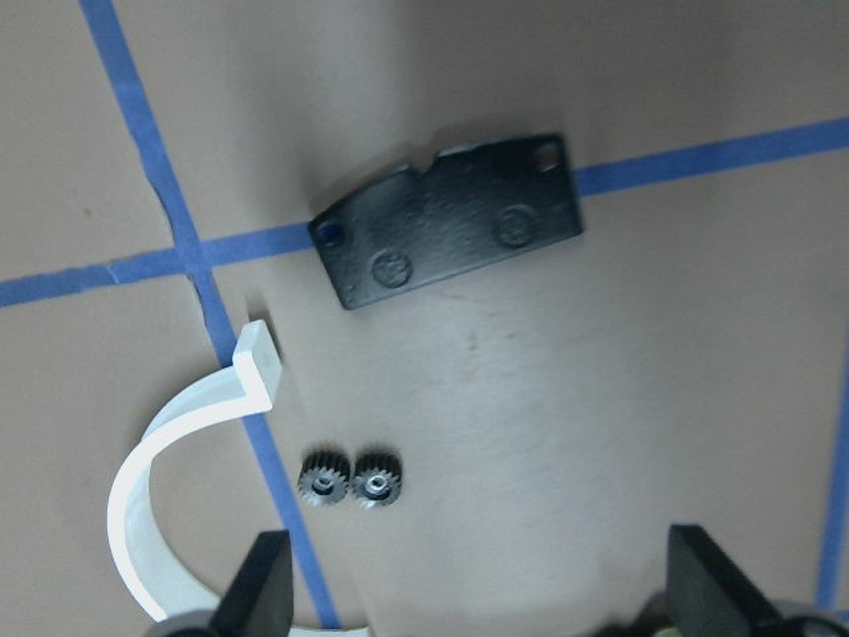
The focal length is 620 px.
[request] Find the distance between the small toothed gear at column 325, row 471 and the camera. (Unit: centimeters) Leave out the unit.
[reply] 25.4
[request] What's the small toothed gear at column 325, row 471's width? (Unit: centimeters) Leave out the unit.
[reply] 2.1
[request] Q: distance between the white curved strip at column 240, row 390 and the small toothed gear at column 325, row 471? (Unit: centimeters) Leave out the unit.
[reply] 5.3
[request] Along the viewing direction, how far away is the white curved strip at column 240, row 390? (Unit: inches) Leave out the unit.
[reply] 9.0
